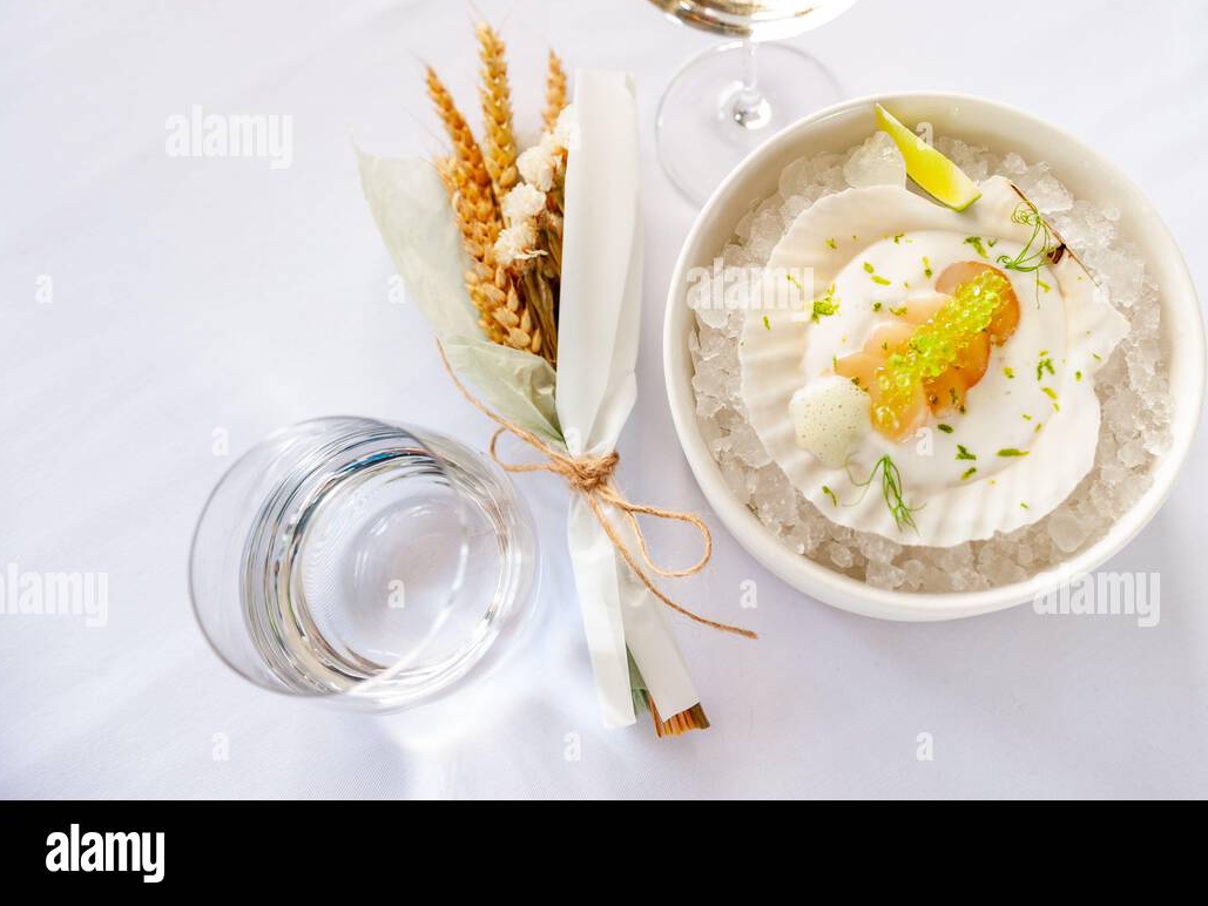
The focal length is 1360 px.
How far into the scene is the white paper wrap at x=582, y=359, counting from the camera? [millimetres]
Its depth is about 402 mm.
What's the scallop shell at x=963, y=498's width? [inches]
About 4.2 in.
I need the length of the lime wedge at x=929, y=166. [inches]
My estimate is 1.5 in.
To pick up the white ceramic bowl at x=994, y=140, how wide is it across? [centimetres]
That'd be about 15.1 cm.
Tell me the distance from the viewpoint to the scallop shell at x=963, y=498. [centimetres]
Roughly 37.6 cm from the viewpoint.
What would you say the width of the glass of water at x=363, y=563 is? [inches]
About 3.5 in across.
